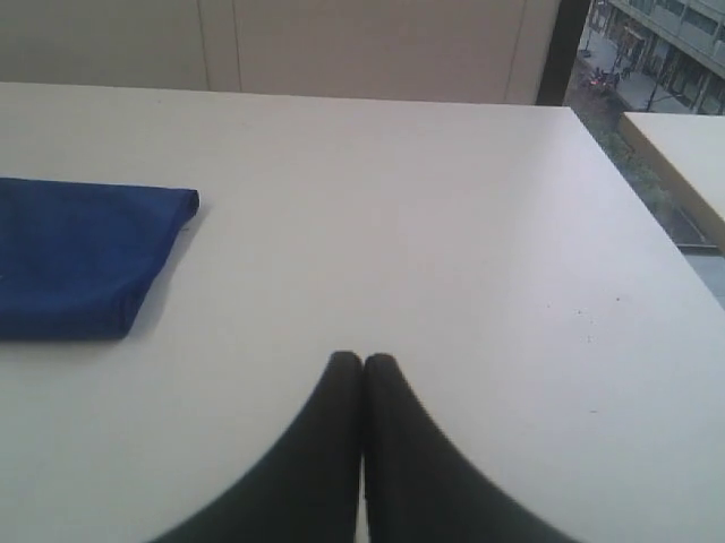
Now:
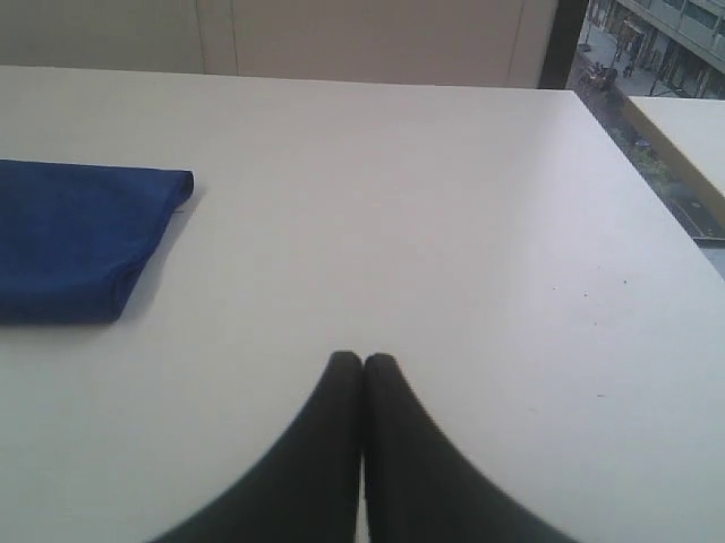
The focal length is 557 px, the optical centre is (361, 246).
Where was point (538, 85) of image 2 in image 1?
[537, 96]
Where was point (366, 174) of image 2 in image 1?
[366, 190]
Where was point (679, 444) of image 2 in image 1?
[668, 457]
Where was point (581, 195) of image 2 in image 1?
[577, 209]
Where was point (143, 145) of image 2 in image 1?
[149, 162]
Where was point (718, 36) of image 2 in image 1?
[719, 42]
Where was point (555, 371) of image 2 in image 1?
[549, 386]
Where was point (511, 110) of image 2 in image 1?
[509, 124]
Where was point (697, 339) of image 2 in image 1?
[688, 354]
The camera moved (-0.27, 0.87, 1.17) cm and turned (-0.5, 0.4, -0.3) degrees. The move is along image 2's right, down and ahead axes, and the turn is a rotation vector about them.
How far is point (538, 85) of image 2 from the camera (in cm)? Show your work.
Same point in image 1: (537, 96)
Lens distortion: small
Without the rotation = (537, 96) rotated by (0.5, -0.4, 0.3) degrees = (534, 92)
Shift in y = 92 − 85 = 7 px, too small to triangulate
Estimated depth ≈ 86.7 cm
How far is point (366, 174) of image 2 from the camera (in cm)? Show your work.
Same point in image 1: (366, 190)
Lens distortion: small
Without the rotation = (366, 190) rotated by (0.5, -0.4, 0.3) degrees = (362, 185)
Shift in y = 185 − 174 = 11 px
Pixels from centre = 185 − 246 = -61 px
Depth = (focal length × move down − pixels from centre × move ahead) ÷ shift = (557 × 0.87 − (-61) × 1.17) ÷ 11 = (484.59 − (-71.37)) ÷ 11 = 555.96 ÷ 11 = 50.5 cm
